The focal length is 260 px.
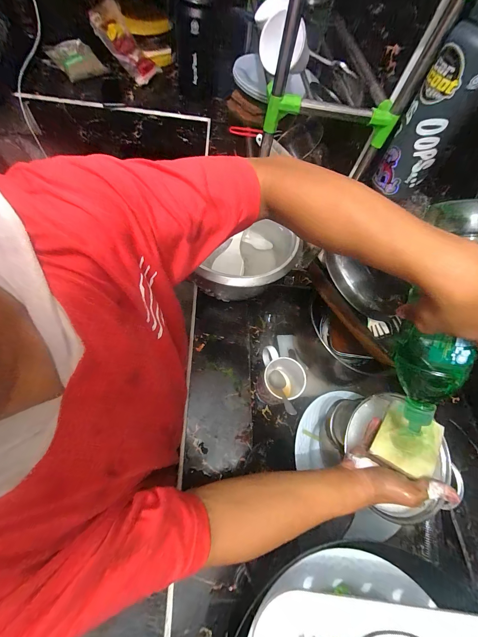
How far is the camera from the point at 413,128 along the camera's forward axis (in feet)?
1.46

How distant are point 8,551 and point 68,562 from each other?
0.154 ft

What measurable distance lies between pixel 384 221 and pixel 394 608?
1.386ft

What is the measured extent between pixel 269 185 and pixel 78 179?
181 millimetres

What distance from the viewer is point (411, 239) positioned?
0.22 meters

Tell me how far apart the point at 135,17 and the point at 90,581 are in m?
1.60

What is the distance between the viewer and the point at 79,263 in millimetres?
211

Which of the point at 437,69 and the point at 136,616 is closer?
the point at 437,69

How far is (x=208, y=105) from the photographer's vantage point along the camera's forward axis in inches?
38.78

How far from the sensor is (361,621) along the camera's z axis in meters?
0.29

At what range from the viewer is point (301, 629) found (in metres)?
0.29

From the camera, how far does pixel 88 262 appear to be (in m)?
0.22

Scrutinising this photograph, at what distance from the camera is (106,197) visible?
8.86 inches

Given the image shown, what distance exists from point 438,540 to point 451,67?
0.74 metres

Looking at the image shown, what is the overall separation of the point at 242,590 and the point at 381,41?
0.98m

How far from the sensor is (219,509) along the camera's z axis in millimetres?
302

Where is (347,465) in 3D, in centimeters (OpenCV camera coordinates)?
(15.9, 21.5, 38.0)

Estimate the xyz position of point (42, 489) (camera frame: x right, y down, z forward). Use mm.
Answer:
(-128, 112, 169)

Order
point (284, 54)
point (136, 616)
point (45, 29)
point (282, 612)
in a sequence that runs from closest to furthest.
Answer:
point (282, 612)
point (284, 54)
point (136, 616)
point (45, 29)

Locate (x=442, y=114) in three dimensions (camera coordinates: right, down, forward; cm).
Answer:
(32.2, -32.4, 41.0)

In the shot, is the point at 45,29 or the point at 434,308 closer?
the point at 434,308

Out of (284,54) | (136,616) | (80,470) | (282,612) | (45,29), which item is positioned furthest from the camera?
(45,29)

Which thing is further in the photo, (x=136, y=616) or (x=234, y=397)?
(x=136, y=616)
